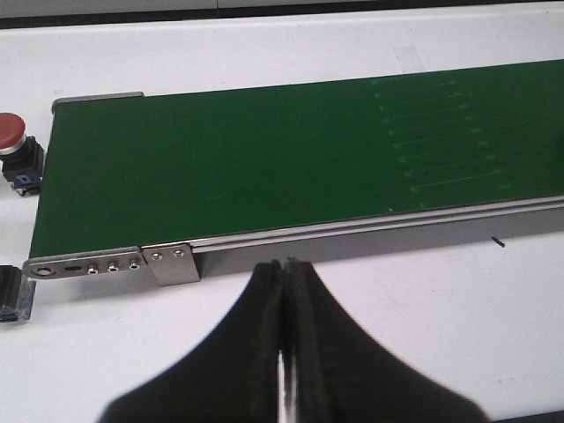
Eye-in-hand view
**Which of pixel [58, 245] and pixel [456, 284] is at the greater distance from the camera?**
pixel [456, 284]

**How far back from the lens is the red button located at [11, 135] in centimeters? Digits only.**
35.5

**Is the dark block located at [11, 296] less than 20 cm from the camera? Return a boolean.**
False

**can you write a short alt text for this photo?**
a flat green conveyor-like surface with a metal frame sits on a white table, with a dark gripper shape in front.

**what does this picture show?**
it's a view over a white table holding a long green panel with metal edges, a red-topped button on a black base at the left, and a blurry dark gripper at the bottom.

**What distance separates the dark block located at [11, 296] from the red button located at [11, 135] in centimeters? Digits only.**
12.9

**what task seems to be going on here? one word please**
unclear

